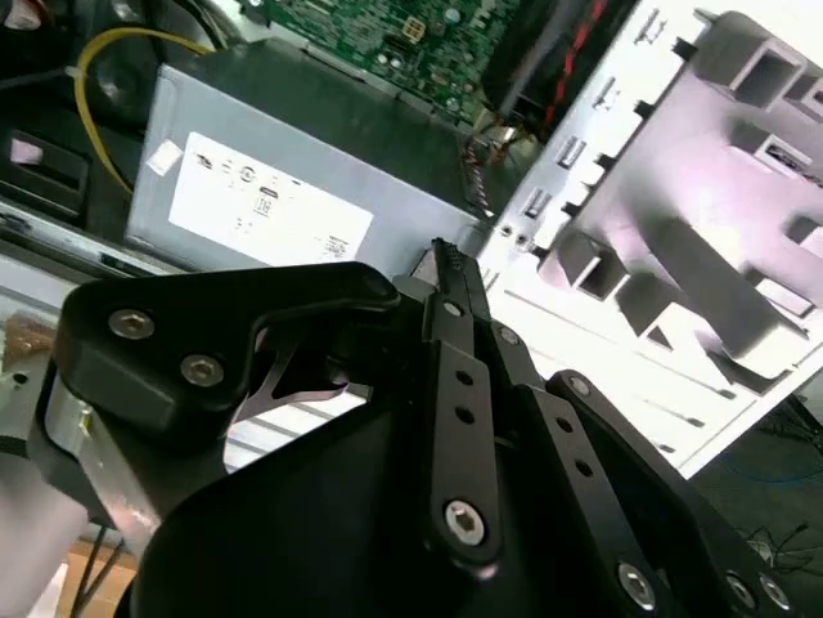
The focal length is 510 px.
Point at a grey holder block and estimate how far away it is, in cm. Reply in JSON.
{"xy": [761, 340], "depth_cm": 25.2}
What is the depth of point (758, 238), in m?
0.370
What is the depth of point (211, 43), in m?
0.316
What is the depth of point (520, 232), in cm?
20.0
